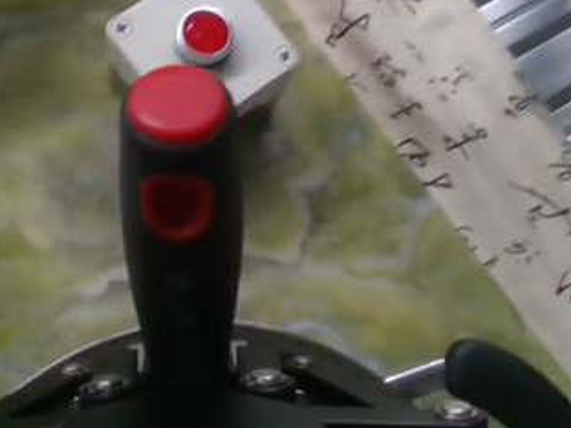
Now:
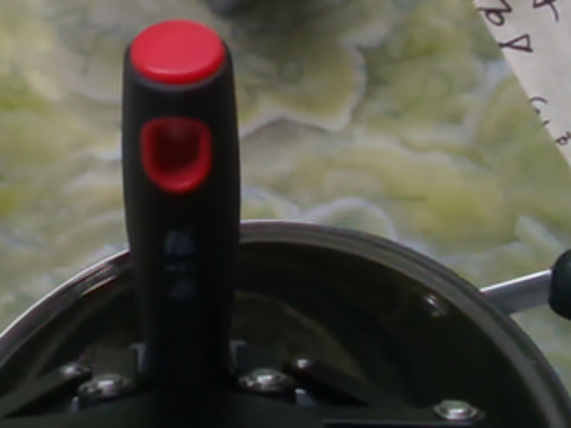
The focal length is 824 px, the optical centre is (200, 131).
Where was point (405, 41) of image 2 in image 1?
[341, 184]
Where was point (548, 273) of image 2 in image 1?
[442, 361]
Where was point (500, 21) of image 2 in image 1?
[422, 163]
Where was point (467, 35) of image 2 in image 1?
[395, 177]
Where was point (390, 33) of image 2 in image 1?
[328, 179]
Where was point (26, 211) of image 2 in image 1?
[21, 344]
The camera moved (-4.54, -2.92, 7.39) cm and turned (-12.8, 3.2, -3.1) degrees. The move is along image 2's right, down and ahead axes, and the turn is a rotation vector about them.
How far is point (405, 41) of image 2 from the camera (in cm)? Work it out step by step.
Match in image 1: (341, 184)
Lens distortion: small
Without the rotation = (341, 184) rotated by (12.8, -3.2, 3.1) degrees = (297, 5)
Disparity in x = 297 - 405 = -108 px
Pixels from centre = 297 - 200 = 97 px
Depth = (focal length · move right - pixels from centre · move ahead) / disparity = (824 · (-4.54) - 97 · 7.39) / (-108) = (-3740.96 - 716.83) / (-108) = -4457.79 / (-108) = 41.3 cm
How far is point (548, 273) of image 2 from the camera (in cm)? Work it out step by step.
Match in image 1: (442, 361)
Lens distortion: small
Without the rotation = (442, 361) rotated by (12.8, -3.2, 3.1) degrees = (377, 180)
Disparity in x = 377 - 548 = -171 px
Pixels from centre = 377 - 200 = 177 px
Depth = (focal length · move right - pixels from centre · move ahead) / disparity = (824 · (-4.54) - 177 · 7.39) / (-171) = (-3740.96 - 1308.03) / (-171) = -5048.99 / (-171) = 29.5 cm
